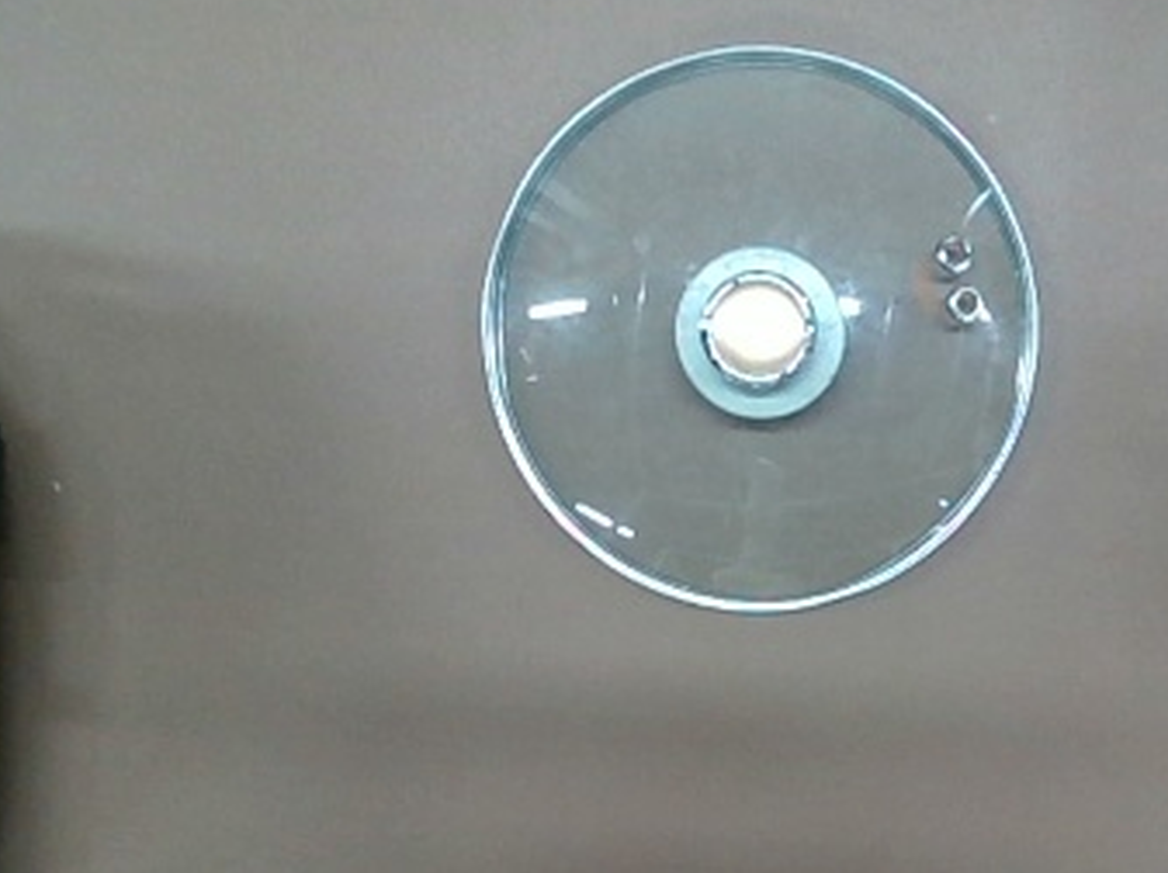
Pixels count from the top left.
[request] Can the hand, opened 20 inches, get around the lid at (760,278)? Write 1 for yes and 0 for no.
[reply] 1
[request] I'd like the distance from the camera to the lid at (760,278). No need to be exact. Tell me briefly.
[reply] Somewhere near 21 inches.
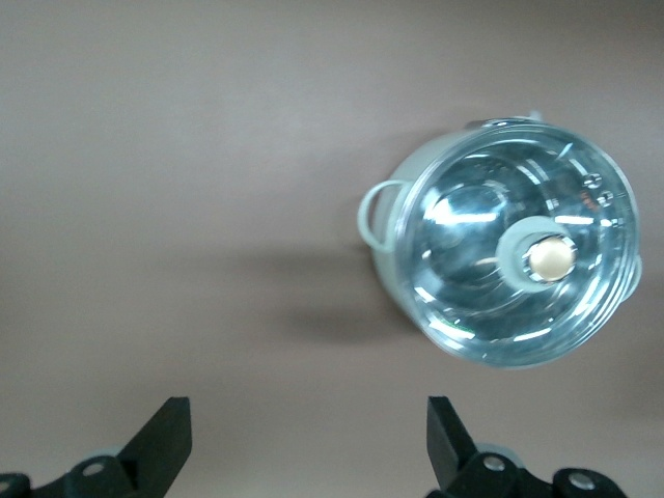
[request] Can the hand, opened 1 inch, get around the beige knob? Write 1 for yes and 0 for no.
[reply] 0
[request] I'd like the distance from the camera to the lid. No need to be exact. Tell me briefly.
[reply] Somewhere near 14 inches.
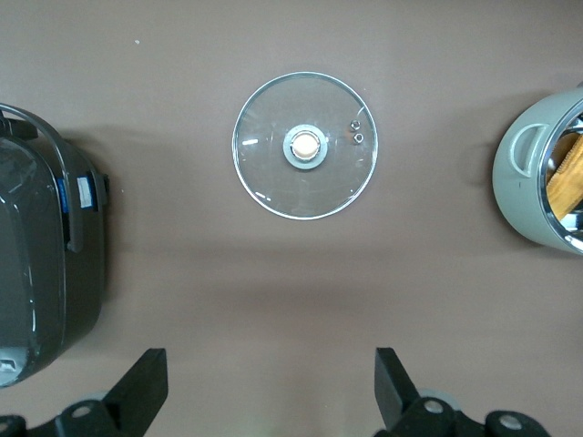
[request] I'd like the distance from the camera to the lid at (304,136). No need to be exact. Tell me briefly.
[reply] Somewhere near 21 inches.
